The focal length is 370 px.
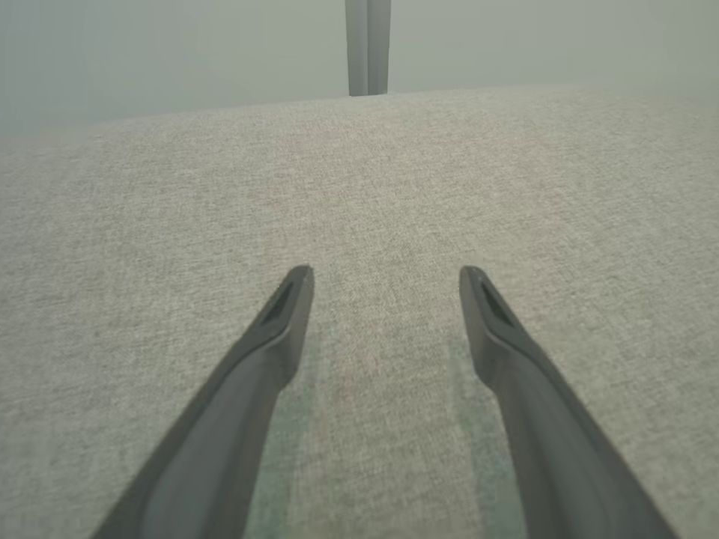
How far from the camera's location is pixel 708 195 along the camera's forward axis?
0.168m

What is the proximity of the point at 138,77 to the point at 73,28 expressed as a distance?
0.268 feet

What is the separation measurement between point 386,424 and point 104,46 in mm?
567

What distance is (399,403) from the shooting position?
10.2 centimetres

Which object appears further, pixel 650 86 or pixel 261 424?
pixel 650 86

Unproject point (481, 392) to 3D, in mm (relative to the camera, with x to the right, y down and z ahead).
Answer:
(35, 35, 104)

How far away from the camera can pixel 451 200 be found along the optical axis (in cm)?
16.4

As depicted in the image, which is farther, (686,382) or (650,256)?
(650,256)

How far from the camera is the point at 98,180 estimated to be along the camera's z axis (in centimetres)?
18.2

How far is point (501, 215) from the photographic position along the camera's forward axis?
0.157 m

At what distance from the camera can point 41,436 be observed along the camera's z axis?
3.82 inches

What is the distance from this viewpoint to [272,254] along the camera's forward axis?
14.1 cm

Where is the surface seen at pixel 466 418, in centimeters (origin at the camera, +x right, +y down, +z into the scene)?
(2.9, 4.0, 9.9)

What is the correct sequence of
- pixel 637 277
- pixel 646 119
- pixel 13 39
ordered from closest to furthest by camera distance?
pixel 637 277, pixel 646 119, pixel 13 39

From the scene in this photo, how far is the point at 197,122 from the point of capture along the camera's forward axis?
23.9 cm

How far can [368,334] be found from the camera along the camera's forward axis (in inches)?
4.60

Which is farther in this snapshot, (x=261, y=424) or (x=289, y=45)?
(x=289, y=45)

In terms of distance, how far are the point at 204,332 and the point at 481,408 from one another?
8.6cm

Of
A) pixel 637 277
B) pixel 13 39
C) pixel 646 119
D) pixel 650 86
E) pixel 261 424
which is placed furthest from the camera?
pixel 13 39

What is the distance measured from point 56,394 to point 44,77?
53.6cm

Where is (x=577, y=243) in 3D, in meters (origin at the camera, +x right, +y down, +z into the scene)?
(0.088, -0.010, 0.144)

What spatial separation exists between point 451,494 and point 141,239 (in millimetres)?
141

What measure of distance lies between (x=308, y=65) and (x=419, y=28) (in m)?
0.171
